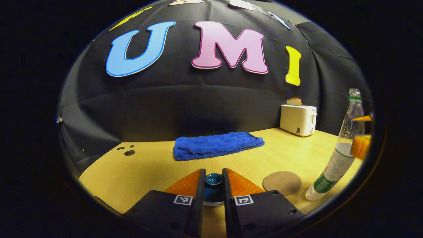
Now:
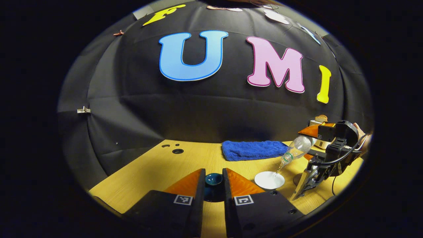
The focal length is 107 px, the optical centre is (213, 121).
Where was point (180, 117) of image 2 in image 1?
[128, 115]
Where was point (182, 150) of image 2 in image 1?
[134, 152]
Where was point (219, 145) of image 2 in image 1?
[174, 143]
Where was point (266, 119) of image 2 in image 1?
[222, 106]
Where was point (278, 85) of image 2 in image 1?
[232, 66]
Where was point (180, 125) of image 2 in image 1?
[129, 125]
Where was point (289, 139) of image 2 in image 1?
[258, 129]
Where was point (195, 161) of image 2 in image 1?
[142, 163]
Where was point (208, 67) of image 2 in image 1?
[148, 57]
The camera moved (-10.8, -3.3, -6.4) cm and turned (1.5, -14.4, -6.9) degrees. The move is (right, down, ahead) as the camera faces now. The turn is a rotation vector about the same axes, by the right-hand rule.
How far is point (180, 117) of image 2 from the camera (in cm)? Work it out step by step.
In image 1: (128, 115)
Lens distortion: too large to triangulate
Depth ≈ 50.1 cm
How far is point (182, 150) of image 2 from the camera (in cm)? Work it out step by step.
In image 1: (134, 152)
Lens distortion: too large to triangulate
Depth ≈ 46.7 cm
